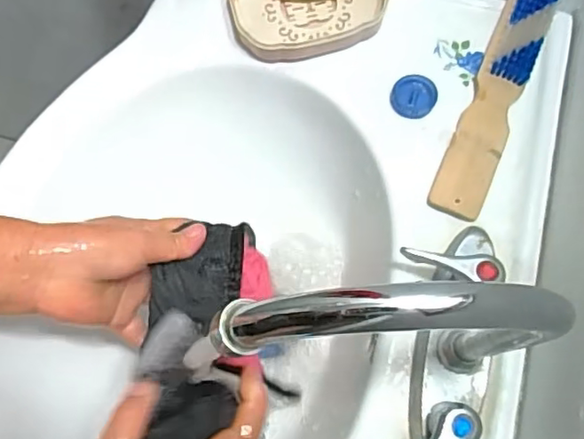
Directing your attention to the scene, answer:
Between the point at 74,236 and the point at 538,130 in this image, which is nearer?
the point at 74,236

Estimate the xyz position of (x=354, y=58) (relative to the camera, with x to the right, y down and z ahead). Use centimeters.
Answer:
(5.4, -13.9, 51.8)

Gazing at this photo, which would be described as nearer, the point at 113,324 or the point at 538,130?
the point at 113,324

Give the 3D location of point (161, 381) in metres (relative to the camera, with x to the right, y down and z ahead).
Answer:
(-0.079, 0.099, 0.368)

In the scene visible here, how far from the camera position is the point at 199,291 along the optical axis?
1.397 feet

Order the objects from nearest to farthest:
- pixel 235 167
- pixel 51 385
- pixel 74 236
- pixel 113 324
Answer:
pixel 74 236 → pixel 113 324 → pixel 51 385 → pixel 235 167

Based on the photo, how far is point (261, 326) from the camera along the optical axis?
241 millimetres

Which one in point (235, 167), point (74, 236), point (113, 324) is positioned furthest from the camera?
point (235, 167)

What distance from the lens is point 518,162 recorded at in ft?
1.65

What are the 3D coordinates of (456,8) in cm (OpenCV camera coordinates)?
(14.3, -18.4, 52.2)

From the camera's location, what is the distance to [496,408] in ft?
1.38

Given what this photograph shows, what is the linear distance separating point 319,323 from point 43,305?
226 mm

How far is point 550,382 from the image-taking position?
0.42 m

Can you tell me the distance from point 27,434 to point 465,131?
15.97 inches

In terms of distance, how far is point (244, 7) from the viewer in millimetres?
521

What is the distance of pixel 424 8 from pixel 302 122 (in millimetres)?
146

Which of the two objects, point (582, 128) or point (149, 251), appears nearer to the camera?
point (149, 251)

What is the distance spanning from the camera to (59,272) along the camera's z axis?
37.7 cm

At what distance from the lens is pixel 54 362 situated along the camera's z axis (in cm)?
48.5

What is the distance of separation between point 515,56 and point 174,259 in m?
0.31

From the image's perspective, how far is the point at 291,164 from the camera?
1.900 ft

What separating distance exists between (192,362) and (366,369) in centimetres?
13.9

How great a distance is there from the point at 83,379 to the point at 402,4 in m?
0.42
